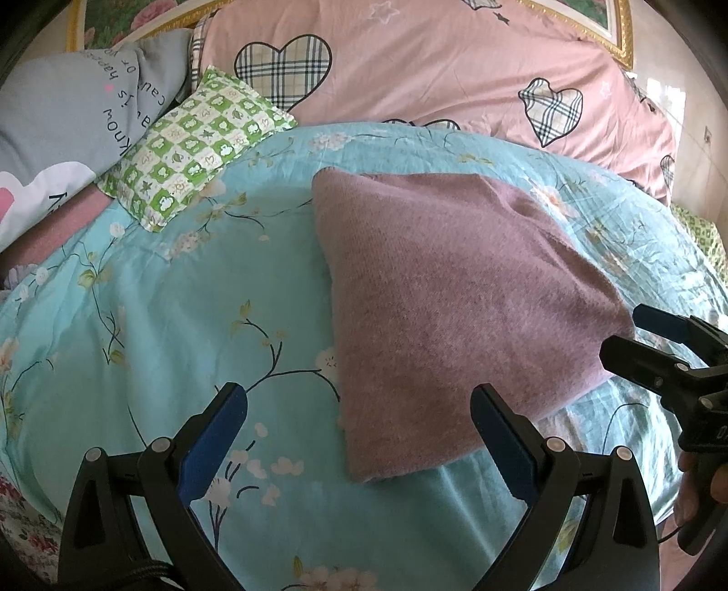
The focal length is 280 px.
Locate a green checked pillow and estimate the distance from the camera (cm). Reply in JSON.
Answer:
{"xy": [191, 145], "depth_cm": 36.0}

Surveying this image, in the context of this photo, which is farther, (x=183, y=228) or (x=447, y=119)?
(x=447, y=119)

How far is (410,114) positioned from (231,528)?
2.157 feet

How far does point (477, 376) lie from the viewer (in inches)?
5.40

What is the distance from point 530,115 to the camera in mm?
436

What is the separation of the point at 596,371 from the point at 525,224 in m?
0.141

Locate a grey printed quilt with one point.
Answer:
[68,127]

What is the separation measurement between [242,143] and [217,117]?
0.081 meters

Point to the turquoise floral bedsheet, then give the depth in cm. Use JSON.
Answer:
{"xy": [181, 309], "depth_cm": 21.9}

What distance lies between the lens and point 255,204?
1.116 ft

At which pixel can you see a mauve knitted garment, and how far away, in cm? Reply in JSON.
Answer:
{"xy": [450, 296], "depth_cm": 15.6}

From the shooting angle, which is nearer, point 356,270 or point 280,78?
point 356,270

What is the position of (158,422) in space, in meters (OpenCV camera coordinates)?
(-0.131, 0.076, 0.139)

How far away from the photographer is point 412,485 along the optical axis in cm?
12.7

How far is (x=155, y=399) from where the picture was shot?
0.151 metres

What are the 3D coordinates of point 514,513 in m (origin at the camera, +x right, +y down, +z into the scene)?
(0.091, 0.121, 0.112)

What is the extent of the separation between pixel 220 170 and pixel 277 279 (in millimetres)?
301

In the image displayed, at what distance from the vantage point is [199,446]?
67mm

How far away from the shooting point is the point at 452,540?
0.340 ft

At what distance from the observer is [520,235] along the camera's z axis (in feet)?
0.651

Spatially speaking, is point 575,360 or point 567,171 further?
point 567,171
